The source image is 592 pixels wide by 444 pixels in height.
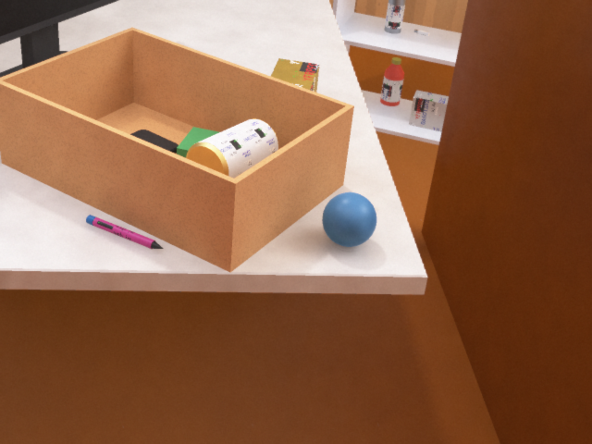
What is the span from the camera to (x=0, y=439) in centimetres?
159.5

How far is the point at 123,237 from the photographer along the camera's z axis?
1046mm

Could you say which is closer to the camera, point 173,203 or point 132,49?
point 173,203

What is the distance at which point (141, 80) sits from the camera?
1.319 meters

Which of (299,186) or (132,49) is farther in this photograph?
(132,49)

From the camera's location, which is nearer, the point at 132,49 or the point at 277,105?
the point at 277,105

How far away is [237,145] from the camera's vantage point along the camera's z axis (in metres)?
1.090

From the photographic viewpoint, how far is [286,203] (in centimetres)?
107.1

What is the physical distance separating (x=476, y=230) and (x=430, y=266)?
1.072ft

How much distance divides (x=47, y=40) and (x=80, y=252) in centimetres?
46.0

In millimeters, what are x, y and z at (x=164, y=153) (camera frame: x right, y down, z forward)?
(-149, -78, 989)

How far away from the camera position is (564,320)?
1.422 m

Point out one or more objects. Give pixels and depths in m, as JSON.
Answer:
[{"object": "marker", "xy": [122, 232], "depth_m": 1.045}, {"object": "can", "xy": [236, 148], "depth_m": 1.086}]

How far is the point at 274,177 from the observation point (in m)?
1.018

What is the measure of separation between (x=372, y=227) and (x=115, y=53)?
1.597 feet

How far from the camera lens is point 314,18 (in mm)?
1730

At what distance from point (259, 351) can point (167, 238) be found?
85.2cm

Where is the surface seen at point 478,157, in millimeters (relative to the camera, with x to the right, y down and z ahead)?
(388, -137, 1860)
